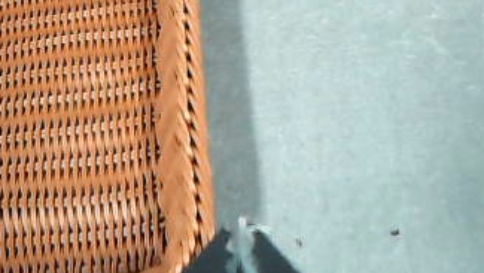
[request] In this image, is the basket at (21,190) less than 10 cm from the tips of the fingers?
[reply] no
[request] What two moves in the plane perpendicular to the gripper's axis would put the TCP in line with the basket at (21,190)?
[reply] left by 13.0 cm, down by 11.1 cm
